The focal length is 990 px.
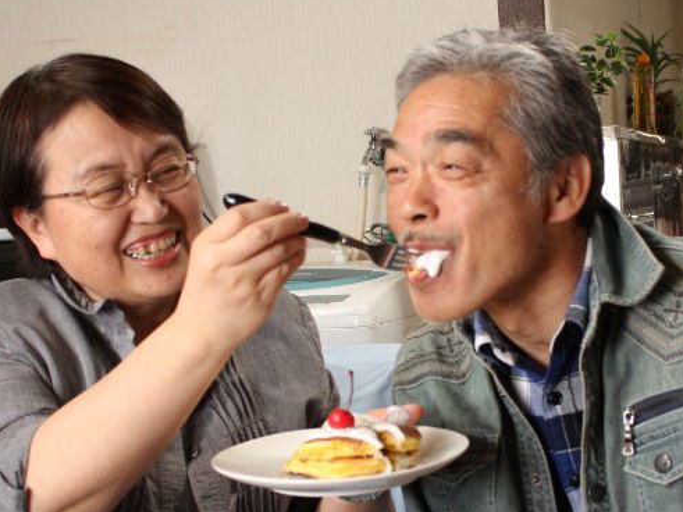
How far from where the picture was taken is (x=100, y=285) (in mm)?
1296

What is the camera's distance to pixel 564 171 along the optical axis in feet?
4.08

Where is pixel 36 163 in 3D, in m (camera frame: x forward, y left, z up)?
(1.30, 0.39, 0.12)

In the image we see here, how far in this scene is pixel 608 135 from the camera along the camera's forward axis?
293 centimetres

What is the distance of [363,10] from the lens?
12.1 feet

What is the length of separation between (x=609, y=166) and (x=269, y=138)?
1437mm

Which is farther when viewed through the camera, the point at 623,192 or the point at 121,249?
the point at 623,192

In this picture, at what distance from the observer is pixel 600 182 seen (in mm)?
1292

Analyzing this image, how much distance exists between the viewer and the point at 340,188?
377 cm

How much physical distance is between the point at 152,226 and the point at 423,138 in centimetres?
36

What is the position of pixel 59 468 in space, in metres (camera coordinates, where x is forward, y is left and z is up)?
(1.06, 0.30, -0.23)

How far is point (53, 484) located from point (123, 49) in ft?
10.7

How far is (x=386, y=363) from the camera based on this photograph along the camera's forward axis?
204 centimetres

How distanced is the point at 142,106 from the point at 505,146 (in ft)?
1.59

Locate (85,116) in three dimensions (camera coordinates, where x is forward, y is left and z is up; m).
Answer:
(1.29, 0.33, 0.18)

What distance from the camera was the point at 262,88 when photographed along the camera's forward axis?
12.7ft

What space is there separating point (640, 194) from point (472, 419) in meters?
2.11

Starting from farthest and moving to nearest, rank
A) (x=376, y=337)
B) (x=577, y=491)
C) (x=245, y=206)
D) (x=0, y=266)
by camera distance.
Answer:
1. (x=0, y=266)
2. (x=376, y=337)
3. (x=577, y=491)
4. (x=245, y=206)

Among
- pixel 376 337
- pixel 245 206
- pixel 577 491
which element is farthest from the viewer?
pixel 376 337

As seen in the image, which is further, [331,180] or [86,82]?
[331,180]

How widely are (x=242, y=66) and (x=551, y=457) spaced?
114 inches

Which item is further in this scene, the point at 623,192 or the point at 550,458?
the point at 623,192

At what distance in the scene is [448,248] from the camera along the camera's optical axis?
1185mm
